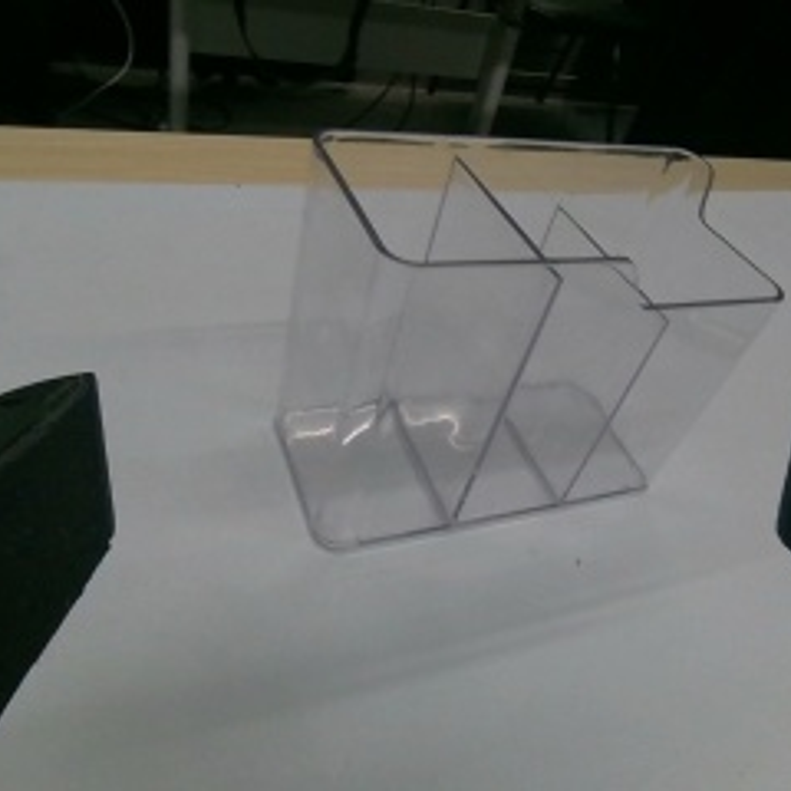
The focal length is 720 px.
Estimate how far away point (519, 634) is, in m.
0.206
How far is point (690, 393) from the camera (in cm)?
22.3
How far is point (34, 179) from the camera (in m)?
0.352
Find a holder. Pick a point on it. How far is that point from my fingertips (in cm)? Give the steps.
Where the fingertips would meet: pixel (462, 408), depth: about 11.2 cm
Holder: pixel (532, 311), depth: about 17.1 cm
Ahead = object depth - fingertip depth = 17.1 - 11.2 = 5.9 cm
Right of the fingertips: about 2.2 cm
Down from the fingertips: about -2.2 cm
Distance = sqrt(ahead^2 + right^2 + down^2) = sqrt(5.9^2 + 2.2^2 + (-2.2)^2) = 6.7 cm
